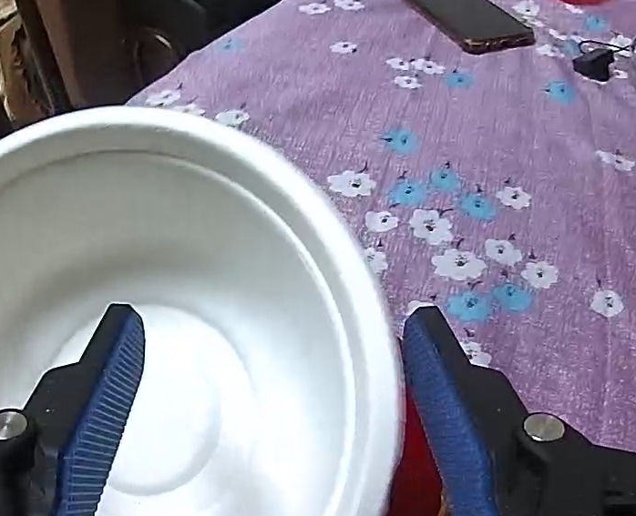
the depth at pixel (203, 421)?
0.160 metres.
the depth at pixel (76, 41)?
1.222 metres.
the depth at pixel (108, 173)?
0.150 metres.
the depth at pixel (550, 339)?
0.257 metres.
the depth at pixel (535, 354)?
0.252 metres.
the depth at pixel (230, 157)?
0.134 metres.
